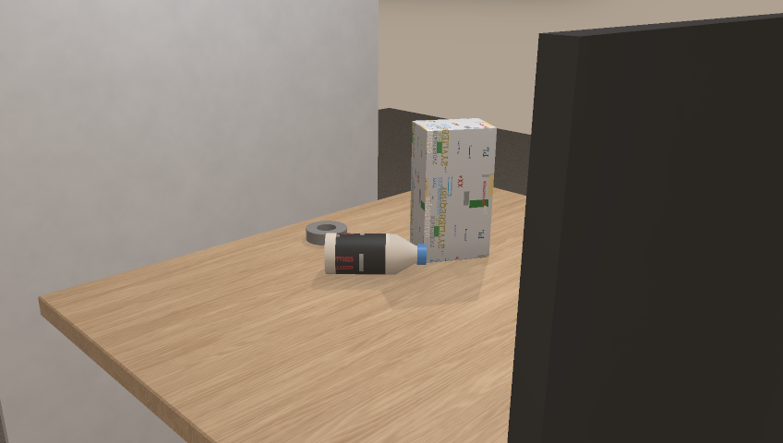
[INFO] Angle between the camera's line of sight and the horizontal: 19 deg
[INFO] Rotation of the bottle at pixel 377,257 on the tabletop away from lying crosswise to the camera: 0 deg
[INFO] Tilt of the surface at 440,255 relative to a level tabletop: 90 deg
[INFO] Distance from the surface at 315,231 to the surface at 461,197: 25.0 centimetres
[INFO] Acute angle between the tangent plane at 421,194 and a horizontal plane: 90 deg
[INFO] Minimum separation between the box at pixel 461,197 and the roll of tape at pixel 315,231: 10.6 centimetres
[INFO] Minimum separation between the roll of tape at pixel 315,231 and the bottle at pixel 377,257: 7.9 centimetres
